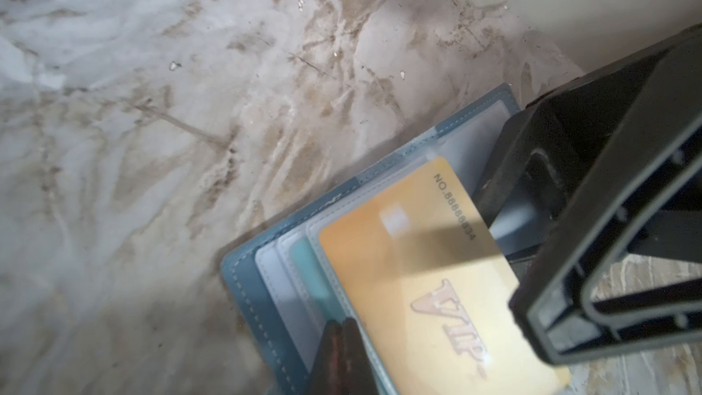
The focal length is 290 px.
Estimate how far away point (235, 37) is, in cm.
12.3
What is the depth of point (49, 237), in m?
0.086
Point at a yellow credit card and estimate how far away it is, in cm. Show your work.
Position in the image: (419, 264)
Endpoints: (375, 346), (511, 270)
Apparent span = √((511 - 375)² + (346 - 270)²) = 156 px
Real span ≈ 5.1 cm
Depth = focal length · real span / apparent span = 290 · 5.1 / 156 = 9.5 cm
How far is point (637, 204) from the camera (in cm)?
6.6
